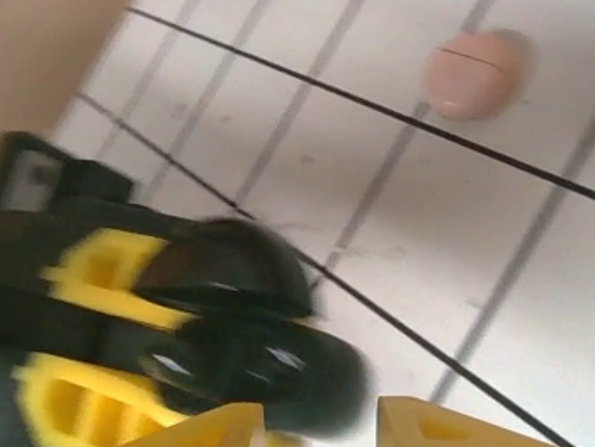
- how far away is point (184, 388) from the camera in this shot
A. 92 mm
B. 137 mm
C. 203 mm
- B
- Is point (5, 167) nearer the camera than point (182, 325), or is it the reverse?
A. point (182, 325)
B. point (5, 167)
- A
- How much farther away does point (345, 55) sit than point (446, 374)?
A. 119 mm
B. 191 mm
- A
